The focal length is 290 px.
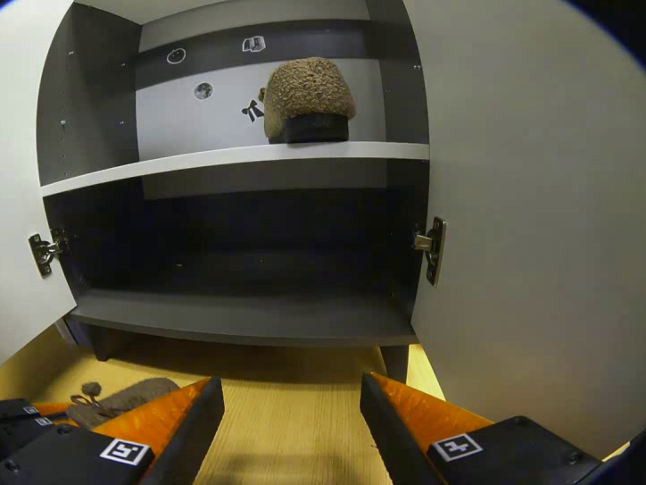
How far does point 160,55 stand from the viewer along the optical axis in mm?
400

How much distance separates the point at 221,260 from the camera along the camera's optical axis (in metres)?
0.436

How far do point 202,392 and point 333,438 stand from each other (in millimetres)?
215

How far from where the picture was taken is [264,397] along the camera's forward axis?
0.988 feet

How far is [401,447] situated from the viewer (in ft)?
0.241

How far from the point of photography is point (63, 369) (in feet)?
0.915

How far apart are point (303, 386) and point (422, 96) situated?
417mm

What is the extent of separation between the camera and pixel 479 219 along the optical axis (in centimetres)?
15.9

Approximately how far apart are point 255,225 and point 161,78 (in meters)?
0.413

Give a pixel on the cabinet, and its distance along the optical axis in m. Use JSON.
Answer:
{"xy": [242, 221], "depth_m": 0.495}

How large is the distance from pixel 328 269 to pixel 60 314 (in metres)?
0.396

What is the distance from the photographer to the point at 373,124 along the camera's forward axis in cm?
46.6

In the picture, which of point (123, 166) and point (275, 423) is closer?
point (123, 166)

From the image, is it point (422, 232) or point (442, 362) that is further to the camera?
point (422, 232)

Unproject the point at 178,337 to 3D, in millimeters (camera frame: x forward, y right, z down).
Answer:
(263, -153, 116)

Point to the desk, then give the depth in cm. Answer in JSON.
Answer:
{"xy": [286, 455], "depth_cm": 21.6}

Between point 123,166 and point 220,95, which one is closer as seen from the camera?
point 123,166

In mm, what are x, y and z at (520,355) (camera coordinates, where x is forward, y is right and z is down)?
(109, 104, 62)

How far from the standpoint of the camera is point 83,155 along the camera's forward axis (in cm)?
31.6
